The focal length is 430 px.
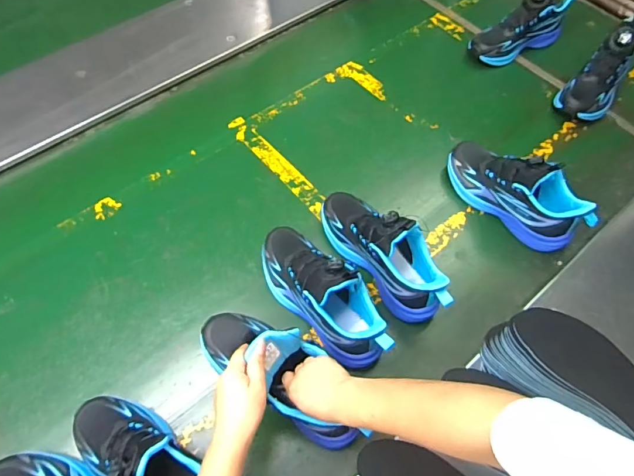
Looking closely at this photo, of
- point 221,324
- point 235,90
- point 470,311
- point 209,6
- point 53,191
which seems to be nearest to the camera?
point 221,324

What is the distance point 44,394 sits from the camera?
0.59 meters

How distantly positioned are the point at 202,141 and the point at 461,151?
493 millimetres

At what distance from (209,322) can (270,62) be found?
2.066 feet

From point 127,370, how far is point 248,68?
66.3cm

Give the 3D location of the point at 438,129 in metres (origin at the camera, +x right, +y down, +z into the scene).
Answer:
(0.250, -0.222, 0.890)

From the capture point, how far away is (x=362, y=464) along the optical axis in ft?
1.78

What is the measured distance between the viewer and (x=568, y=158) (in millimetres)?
859

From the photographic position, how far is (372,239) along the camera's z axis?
2.069 ft

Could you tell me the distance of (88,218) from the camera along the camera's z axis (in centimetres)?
73.7

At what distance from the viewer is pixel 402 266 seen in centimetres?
69.7

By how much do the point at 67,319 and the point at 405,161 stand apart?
0.65 meters

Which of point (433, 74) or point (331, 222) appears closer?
point (331, 222)

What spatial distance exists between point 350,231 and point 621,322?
1.442ft

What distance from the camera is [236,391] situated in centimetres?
45.7

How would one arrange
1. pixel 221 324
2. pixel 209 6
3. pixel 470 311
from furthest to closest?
pixel 209 6 > pixel 470 311 > pixel 221 324

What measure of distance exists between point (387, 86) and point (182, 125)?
0.45m

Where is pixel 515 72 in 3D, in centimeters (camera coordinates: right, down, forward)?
(46.2, -38.5, 101.6)

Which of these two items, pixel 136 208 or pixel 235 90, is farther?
pixel 235 90

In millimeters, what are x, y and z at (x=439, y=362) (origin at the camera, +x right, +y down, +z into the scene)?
(185, 189, 650)

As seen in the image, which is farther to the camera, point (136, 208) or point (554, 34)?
point (554, 34)

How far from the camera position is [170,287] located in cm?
67.9

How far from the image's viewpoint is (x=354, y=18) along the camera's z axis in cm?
108.6
